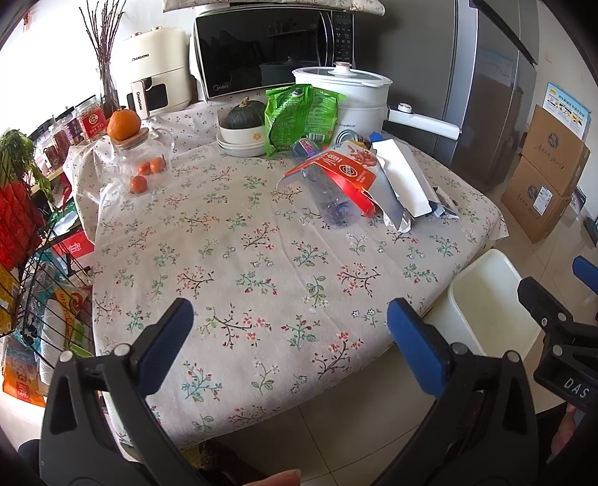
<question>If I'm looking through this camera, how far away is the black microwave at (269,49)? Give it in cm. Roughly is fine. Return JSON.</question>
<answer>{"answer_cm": 46}</answer>
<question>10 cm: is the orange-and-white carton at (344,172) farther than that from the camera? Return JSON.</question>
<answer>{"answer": true}</answer>
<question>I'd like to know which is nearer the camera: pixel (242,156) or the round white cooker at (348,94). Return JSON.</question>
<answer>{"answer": "round white cooker at (348,94)"}</answer>
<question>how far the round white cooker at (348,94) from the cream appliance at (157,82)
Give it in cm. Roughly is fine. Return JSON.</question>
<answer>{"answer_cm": 51}</answer>
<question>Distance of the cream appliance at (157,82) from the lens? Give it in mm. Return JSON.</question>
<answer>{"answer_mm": 458}</answer>
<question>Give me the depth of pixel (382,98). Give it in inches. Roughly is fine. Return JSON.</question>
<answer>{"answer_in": 16}</answer>
